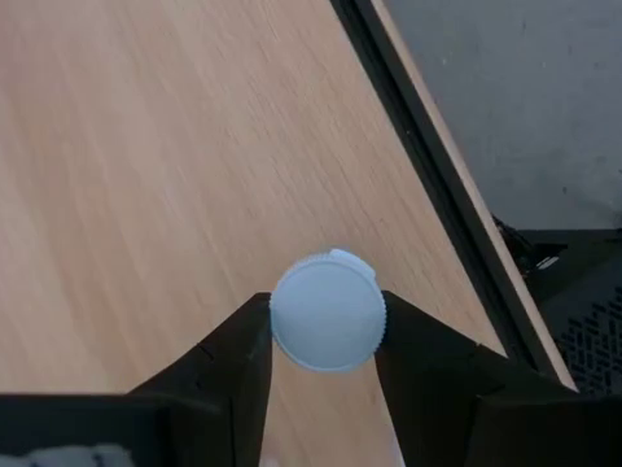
1. Next, the distance between pixel (x=138, y=126) and the shelf board @ (x=122, y=155).
1.2 centimetres
2. distance camera pixel (x=250, y=232)
15.8 centimetres
3. Please report the distance between the lens and pixel (x=543, y=23).
100.9 centimetres
4. Find the depth of the shelf board @ (x=122, y=155).
15.7 centimetres
5. What is the Euclidean distance between pixel (x=99, y=414) and pixel (x=543, y=23)?
122.7 centimetres
